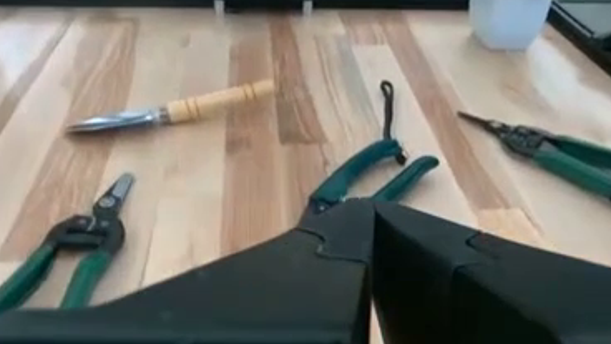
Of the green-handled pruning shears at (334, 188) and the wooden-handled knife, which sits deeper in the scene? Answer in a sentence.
The wooden-handled knife lies farther out.
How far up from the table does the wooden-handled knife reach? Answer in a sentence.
Its top is 2.1 centimetres up.
